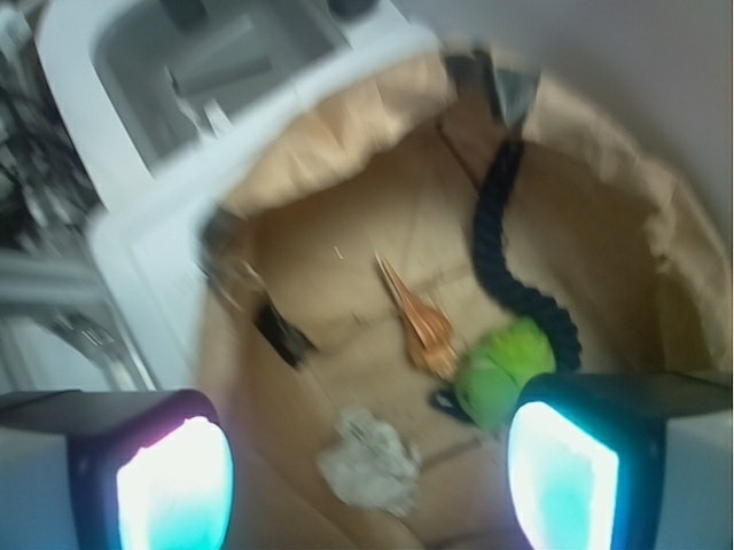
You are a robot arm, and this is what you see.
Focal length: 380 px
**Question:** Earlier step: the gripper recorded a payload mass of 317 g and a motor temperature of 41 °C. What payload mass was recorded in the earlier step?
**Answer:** The recorded payload mass was 317 g.

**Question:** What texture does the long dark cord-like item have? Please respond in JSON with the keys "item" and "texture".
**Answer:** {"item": "dark cord", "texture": "twisted, rope-like"}

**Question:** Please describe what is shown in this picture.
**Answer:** The picture shows a view between two glowing gripper fingers into an open, brown paper-like container holding several small items, with a white fixture containing a grey basin beside it.

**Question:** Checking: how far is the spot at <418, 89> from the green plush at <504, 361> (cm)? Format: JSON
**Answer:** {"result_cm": 17.3}

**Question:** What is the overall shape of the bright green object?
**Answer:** Roughly round, like a ball

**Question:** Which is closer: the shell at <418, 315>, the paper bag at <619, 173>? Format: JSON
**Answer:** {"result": "paper bag"}

